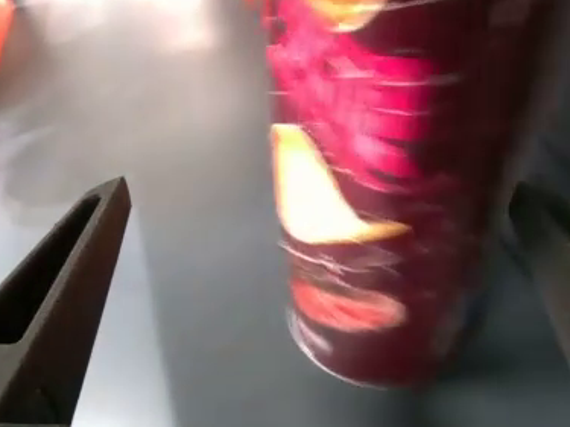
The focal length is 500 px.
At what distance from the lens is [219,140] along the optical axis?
286mm

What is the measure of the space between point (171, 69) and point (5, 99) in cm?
11.7

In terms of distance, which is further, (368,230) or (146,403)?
(146,403)

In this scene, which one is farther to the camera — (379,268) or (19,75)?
(19,75)

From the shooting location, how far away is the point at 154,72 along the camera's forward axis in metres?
0.342

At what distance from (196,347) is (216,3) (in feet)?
0.974

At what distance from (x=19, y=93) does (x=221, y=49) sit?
14.5cm

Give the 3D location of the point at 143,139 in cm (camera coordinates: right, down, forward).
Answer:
(-8.4, -4.4, 29.4)

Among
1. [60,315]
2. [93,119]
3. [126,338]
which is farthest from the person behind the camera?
[93,119]

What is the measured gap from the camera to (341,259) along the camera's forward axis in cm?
12.4

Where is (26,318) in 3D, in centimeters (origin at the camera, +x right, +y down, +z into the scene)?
(-4.4, 1.8, 8.5)

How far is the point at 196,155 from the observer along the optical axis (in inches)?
10.99

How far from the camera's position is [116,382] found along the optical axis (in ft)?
0.642

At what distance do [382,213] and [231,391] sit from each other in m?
0.111

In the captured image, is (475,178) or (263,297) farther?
(263,297)

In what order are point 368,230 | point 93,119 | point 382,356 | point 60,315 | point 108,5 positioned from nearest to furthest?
point 60,315, point 368,230, point 382,356, point 93,119, point 108,5

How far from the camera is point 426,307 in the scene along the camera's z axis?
13.3 centimetres

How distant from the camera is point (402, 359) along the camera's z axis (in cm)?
15.3

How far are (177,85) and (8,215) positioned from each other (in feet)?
0.427

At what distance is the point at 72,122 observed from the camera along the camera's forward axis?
0.315 meters

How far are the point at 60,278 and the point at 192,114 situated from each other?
0.227 metres

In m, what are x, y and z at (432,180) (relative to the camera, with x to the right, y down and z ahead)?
(0.030, -0.007, 0.101)

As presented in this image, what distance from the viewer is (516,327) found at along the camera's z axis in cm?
18.7
